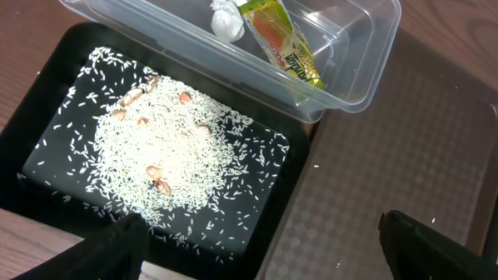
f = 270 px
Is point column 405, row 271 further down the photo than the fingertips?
yes
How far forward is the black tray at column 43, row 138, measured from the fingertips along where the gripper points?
approximately 16.9 centimetres
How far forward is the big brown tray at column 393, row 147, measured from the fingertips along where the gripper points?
approximately 25.6 centimetres
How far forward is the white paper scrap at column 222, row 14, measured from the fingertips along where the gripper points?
approximately 25.3 centimetres
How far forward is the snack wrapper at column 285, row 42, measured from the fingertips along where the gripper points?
approximately 27.0 centimetres
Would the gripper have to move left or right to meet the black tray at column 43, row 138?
left
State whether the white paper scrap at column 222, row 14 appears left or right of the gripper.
left
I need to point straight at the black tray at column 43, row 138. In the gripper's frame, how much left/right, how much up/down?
22.1 centimetres left and 5.5 centimetres down
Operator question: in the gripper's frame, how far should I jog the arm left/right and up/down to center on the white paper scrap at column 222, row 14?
4.4 centimetres left and 5.6 centimetres up
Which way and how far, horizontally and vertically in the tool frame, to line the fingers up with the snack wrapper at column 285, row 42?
2.8 centimetres right and 2.4 centimetres up
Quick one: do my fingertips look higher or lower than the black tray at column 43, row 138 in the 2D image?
lower
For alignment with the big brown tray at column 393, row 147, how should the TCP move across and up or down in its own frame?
18.3 centimetres right and 11.4 centimetres down
